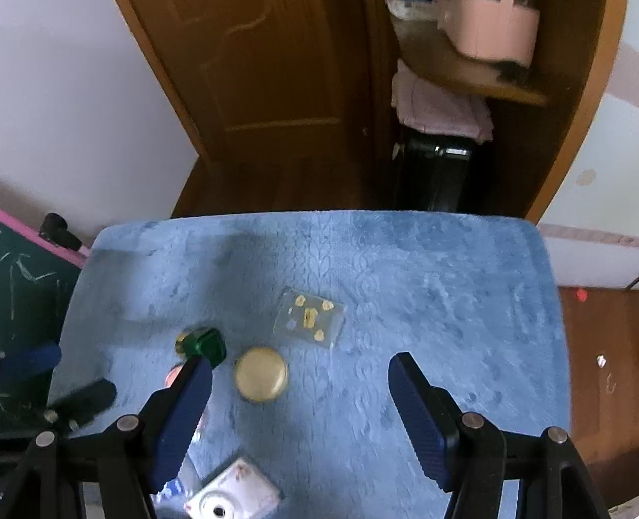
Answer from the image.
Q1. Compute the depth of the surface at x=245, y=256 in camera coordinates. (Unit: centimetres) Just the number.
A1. 36.1

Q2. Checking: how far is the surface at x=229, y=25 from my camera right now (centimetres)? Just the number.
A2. 83.6

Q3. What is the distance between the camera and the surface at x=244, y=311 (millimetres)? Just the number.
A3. 327

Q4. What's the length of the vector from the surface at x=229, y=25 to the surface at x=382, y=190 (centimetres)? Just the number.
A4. 87.4

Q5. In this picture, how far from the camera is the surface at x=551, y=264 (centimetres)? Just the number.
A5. 29.6

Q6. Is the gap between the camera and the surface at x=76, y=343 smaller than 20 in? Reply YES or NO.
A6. YES.

